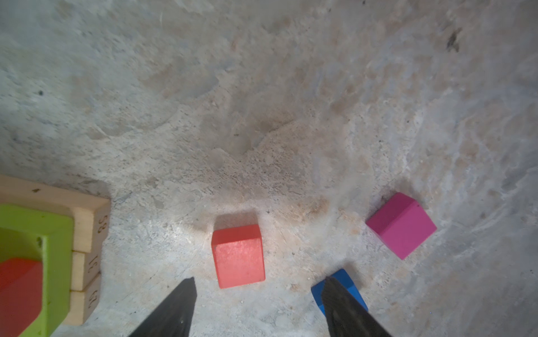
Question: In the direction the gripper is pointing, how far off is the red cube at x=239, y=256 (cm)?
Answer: Estimated 1.9 cm.

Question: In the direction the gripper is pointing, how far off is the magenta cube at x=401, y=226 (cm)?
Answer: Estimated 3.2 cm.

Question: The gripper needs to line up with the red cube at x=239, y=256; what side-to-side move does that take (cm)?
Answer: 1.2 cm left, approximately.

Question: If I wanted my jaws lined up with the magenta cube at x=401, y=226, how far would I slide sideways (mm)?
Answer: 90 mm right or so.

